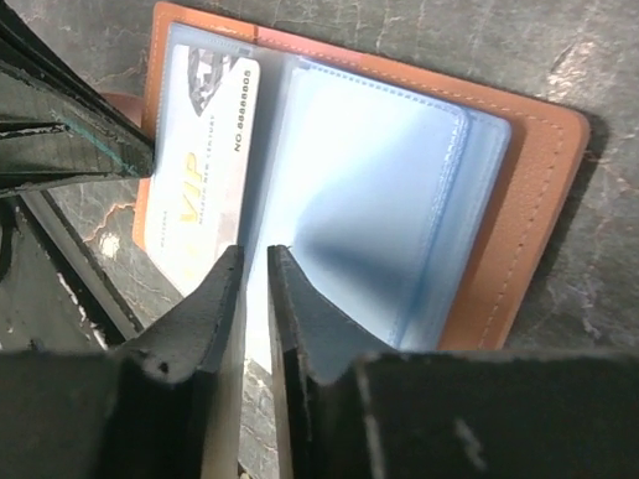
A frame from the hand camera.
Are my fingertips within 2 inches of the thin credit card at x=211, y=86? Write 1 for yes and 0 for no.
0
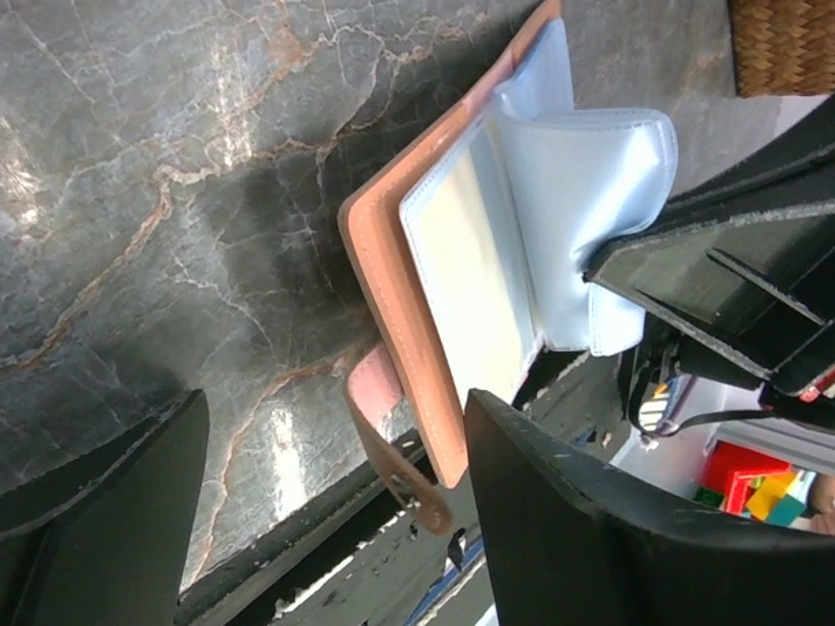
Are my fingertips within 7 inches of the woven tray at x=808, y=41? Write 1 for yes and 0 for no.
0
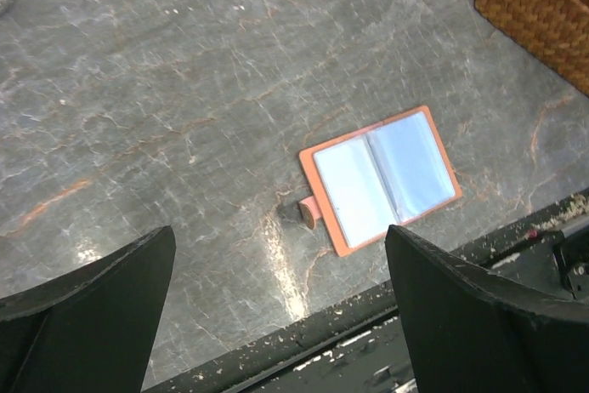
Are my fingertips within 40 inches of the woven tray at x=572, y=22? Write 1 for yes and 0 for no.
1
